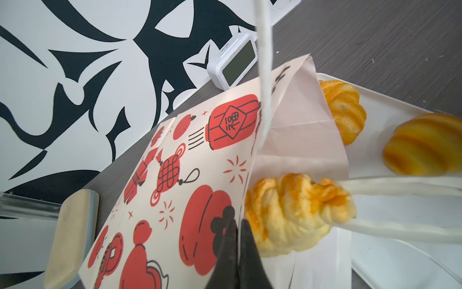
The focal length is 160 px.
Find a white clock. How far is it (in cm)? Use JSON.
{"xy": [228, 66], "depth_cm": 38.5}
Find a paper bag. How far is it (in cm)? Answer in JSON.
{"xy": [156, 247], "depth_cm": 13.5}
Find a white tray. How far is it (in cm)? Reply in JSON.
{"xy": [390, 266], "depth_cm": 17.9}
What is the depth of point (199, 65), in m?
0.487
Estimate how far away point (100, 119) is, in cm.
42.6
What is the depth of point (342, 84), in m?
0.269
